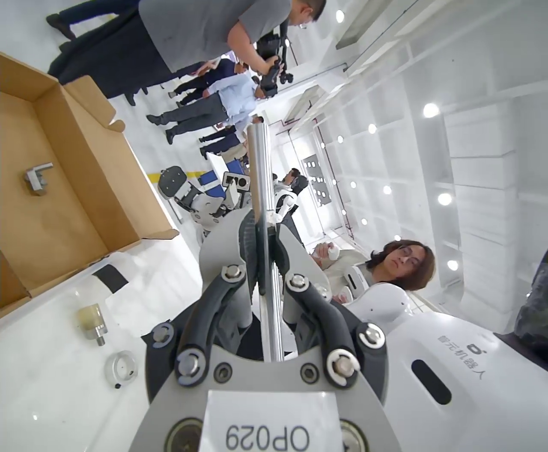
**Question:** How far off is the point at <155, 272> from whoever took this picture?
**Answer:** Close to 0.49 m.

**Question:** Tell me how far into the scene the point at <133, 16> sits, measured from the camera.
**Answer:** Approximately 0.74 m.

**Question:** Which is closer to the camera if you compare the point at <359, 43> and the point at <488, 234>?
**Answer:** The point at <488, 234> is closer to the camera.

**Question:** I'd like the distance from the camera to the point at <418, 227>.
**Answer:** It's roughly 4.05 m from the lens.

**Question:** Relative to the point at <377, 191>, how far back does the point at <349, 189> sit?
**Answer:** 1.09 m more distance.

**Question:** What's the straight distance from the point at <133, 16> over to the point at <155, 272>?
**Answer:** roughly 1.03 m

